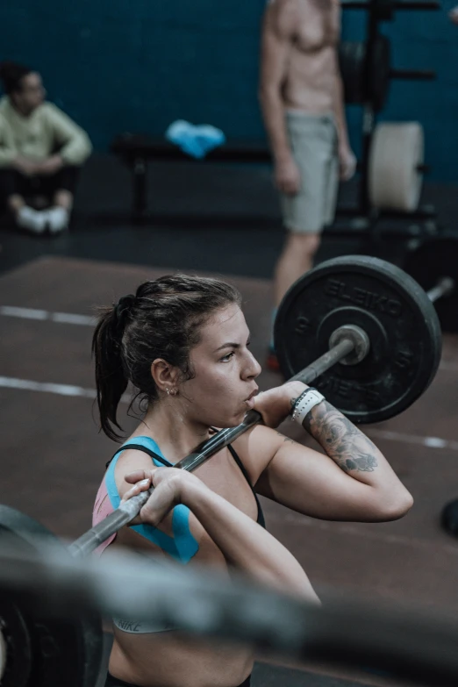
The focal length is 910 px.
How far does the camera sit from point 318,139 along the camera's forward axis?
12.6 ft

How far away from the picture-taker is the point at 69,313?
14.9 feet

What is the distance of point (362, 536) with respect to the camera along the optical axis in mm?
2725

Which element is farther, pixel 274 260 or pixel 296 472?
pixel 274 260

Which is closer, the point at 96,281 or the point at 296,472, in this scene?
the point at 296,472

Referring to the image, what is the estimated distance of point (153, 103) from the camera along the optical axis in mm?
8125

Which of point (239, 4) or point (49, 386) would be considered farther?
point (239, 4)

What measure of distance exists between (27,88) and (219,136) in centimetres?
138

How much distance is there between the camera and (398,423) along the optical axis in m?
3.48

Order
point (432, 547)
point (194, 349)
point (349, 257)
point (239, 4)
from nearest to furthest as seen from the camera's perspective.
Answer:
1. point (194, 349)
2. point (349, 257)
3. point (432, 547)
4. point (239, 4)

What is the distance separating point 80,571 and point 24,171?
595 cm

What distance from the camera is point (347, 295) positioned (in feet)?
6.39

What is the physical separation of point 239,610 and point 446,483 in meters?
2.69

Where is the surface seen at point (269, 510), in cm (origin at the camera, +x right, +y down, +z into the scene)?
(13, 53, 286)

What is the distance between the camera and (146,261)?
17.8 ft

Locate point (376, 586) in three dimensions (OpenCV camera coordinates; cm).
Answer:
(40, 66, 246)

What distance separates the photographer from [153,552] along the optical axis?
1341mm

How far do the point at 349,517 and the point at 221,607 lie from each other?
42.3 inches

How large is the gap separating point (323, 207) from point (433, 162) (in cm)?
404

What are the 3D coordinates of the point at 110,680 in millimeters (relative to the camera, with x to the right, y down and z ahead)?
(-191, 542, 1456)

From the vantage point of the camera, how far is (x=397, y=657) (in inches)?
16.9

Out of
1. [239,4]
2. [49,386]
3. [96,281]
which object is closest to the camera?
[49,386]

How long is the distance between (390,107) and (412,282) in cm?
608
